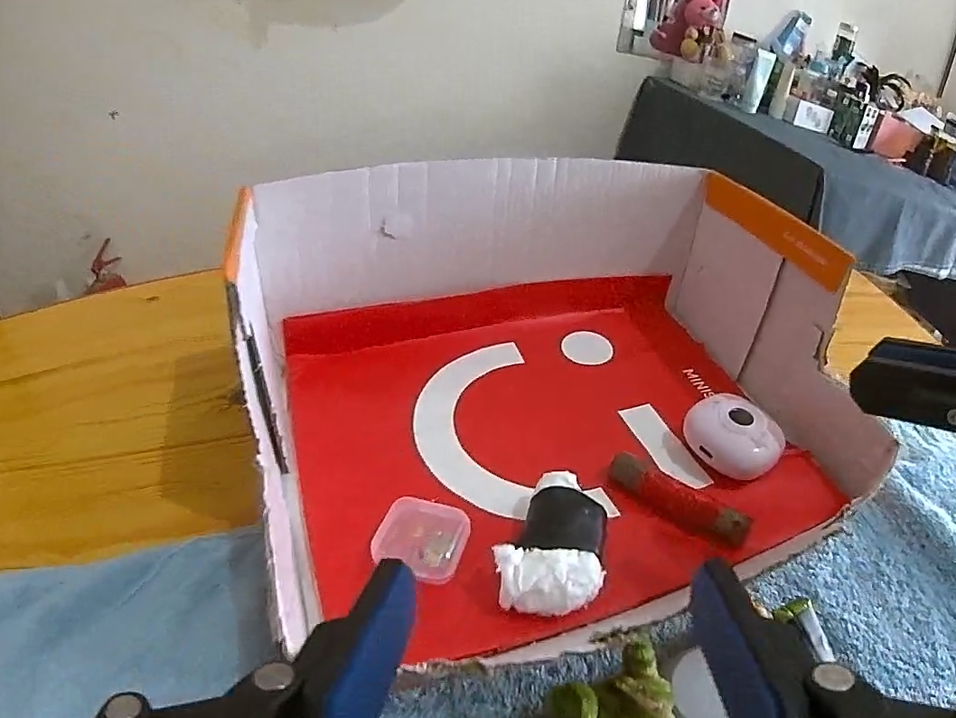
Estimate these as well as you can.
Q: If a level laser beam moves downward across the image from its top, which of the round white gadget or the green fuzzy toy does it cross first?
A: the round white gadget
Q: With two side-by-side cameras at this spot, which would have the bigger pixel offset between views: the green fuzzy toy or the round white gadget?
A: the green fuzzy toy
Q: Suppose you skip the green fuzzy toy except when it is farther from the camera than the round white gadget. Do you skip the green fuzzy toy?
A: yes
